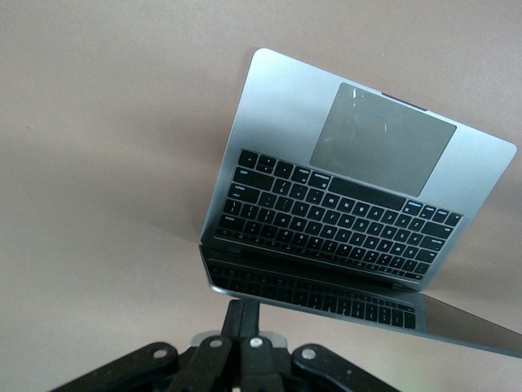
dist the laptop located at (342, 204) to pixel (433, 51), in cm? No need to be exact. Around 17cm
I'm checking: pixel (265, 286) further than 20cm from the camera? Yes
please estimate depth for pixel (412, 274)
Use cm. No need to be exact. Around 40cm
Tell me how far it is between pixel (139, 159) and pixel (299, 259). Use cm. No need to be exact. Around 21cm
Seen from the camera, which is farther off, pixel (255, 296) or pixel (139, 159)? Pixel (139, 159)
Next: pixel (453, 202) or pixel (433, 51), which is closer to the camera? Pixel (433, 51)
